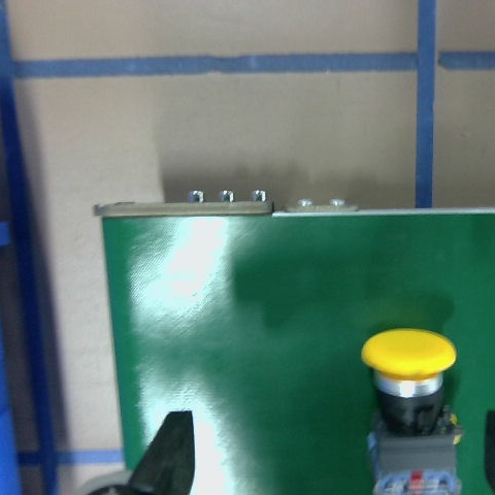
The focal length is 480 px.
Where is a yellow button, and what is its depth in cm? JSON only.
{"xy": [399, 353], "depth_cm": 21.9}
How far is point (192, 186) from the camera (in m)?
0.285
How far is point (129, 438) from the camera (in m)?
0.236
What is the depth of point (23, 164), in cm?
28.2
